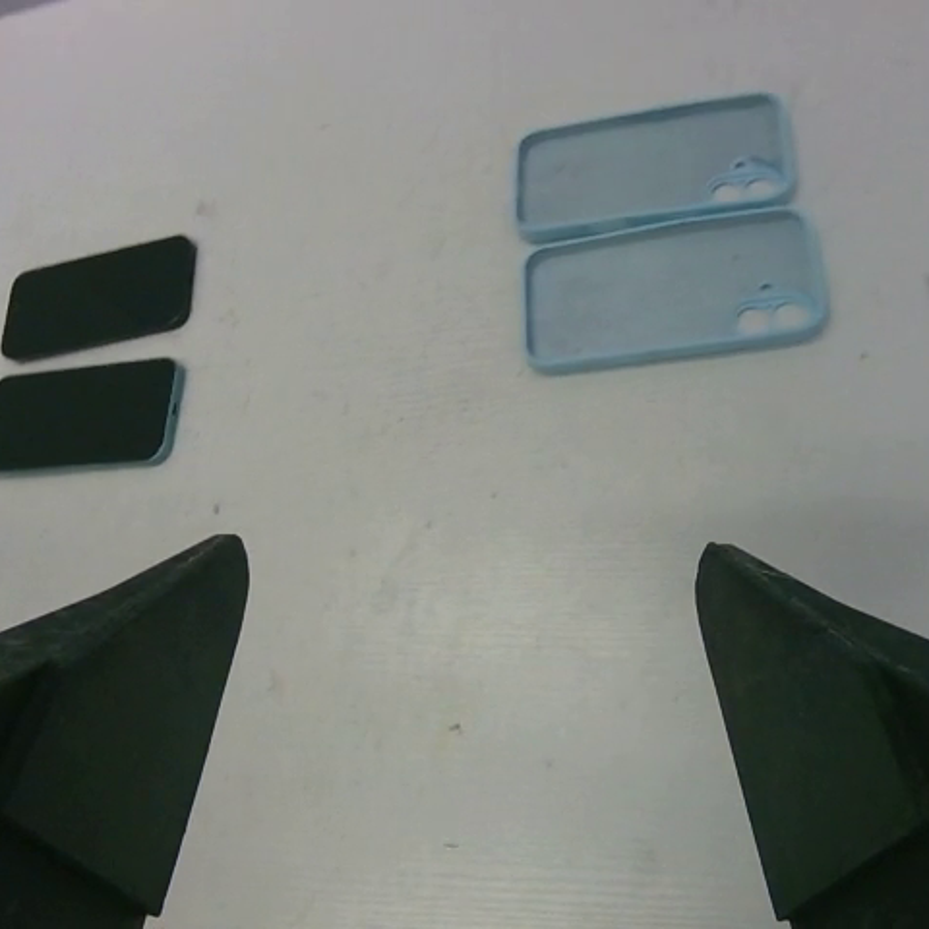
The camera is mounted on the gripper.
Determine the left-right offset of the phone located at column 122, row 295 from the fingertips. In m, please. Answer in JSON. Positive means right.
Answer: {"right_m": -0.238}
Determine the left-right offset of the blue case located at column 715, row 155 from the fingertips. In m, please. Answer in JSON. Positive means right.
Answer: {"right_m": 0.129}
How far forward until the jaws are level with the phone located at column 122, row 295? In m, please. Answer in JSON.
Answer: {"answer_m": 0.328}
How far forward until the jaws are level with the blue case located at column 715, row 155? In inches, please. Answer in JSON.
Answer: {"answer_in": 12.4}
